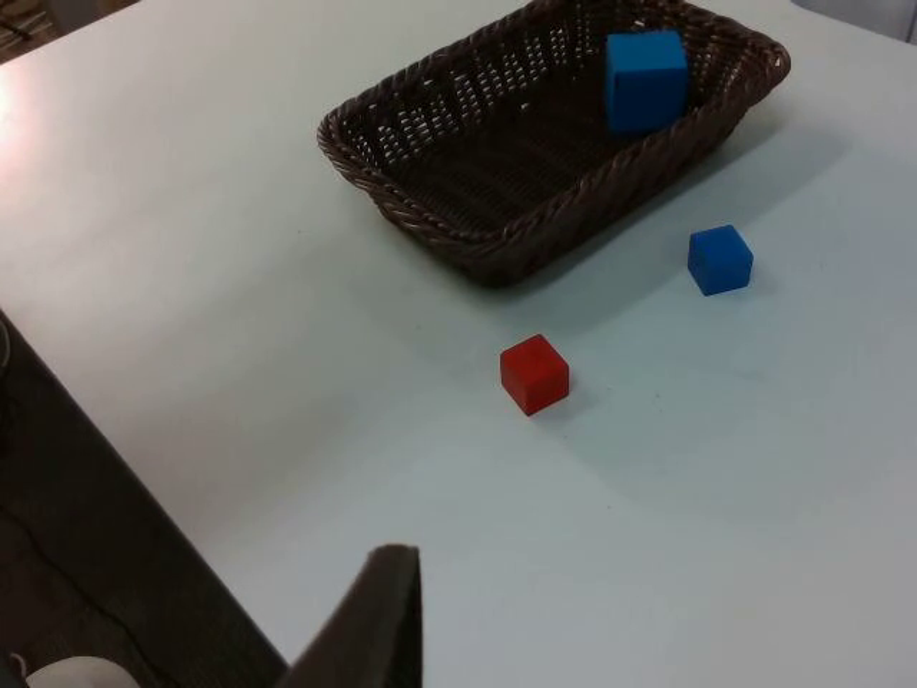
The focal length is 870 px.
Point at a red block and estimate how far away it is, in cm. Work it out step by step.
Location: (535, 376)
Opposite edges: (519, 344), (551, 405)
Apparent size = √((551 - 519)² + (405 - 344)²) = 69 px
Real size ≈ 3.9 cm
Depth = focal length · real size / apparent size = 870 · 3.9 / 69 = 49.2 cm
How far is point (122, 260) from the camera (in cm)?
62.8
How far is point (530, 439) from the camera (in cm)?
48.6
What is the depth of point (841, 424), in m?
0.472
